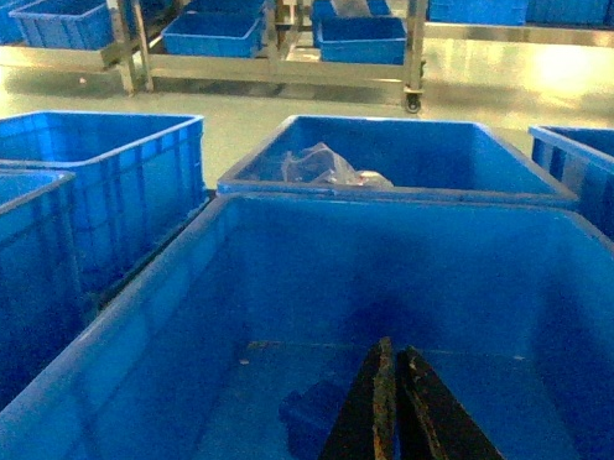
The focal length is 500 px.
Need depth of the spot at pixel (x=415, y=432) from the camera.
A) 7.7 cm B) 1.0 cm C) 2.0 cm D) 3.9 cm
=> A
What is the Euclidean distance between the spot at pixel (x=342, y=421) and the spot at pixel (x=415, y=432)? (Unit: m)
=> 0.012 m.
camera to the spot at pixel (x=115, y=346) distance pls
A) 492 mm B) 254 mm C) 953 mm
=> B
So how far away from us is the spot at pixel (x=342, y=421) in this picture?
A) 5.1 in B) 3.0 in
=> B
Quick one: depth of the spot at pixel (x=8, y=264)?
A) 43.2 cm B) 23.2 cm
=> A
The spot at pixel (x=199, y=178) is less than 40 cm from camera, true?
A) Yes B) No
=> B
